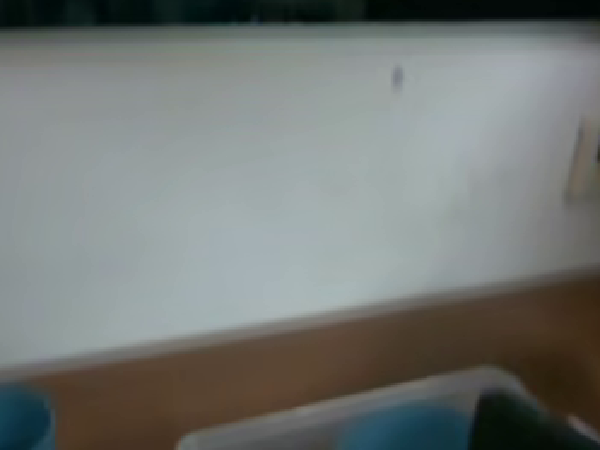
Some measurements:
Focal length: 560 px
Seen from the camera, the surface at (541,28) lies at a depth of 83.3 centimetres.
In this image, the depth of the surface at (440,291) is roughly 91.8 centimetres.
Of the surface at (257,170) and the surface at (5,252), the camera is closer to the surface at (5,252).
